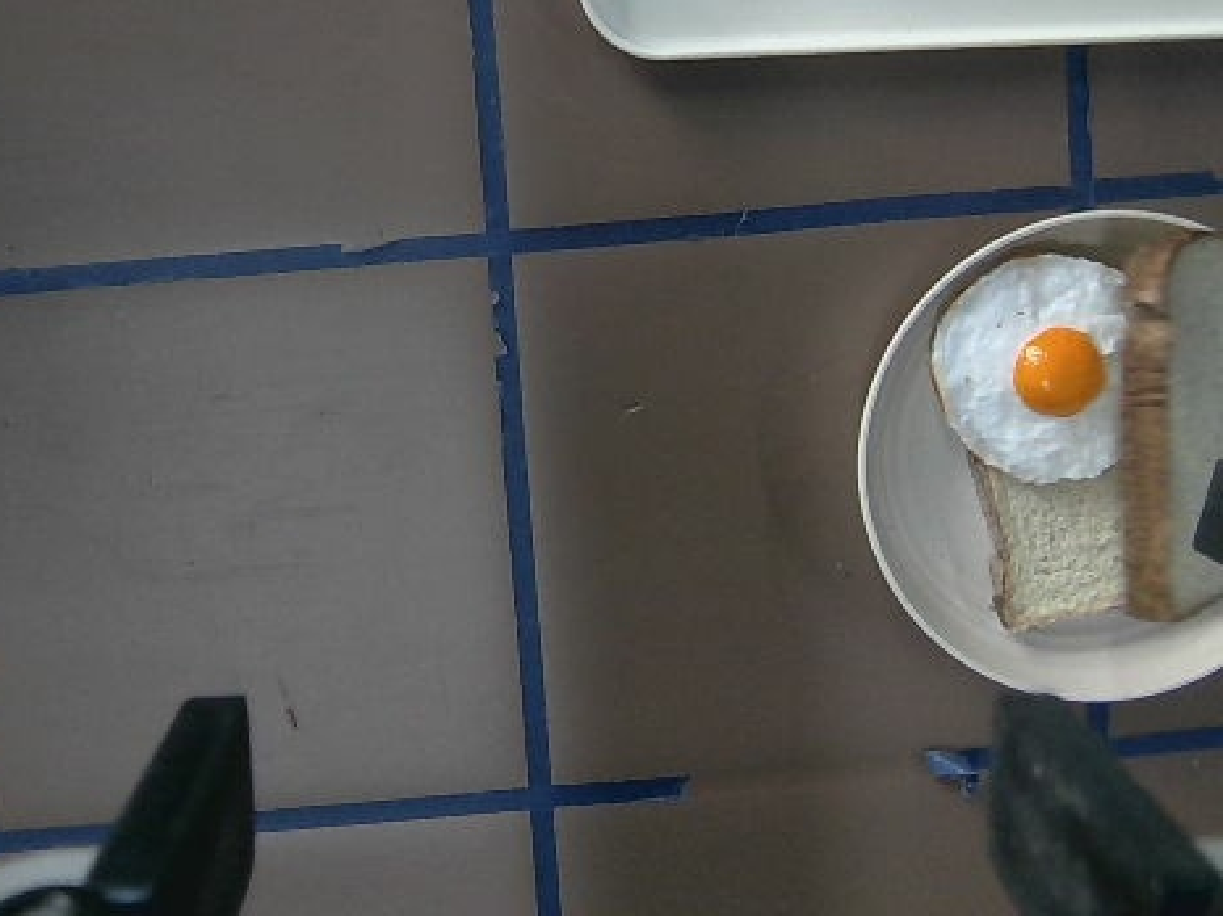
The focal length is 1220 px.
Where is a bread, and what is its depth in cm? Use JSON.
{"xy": [1195, 358], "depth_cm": 48.7}
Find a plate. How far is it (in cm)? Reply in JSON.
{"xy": [925, 528], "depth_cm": 49.8}
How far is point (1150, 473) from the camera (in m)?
0.48
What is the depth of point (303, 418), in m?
0.50
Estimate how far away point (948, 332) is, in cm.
47.7
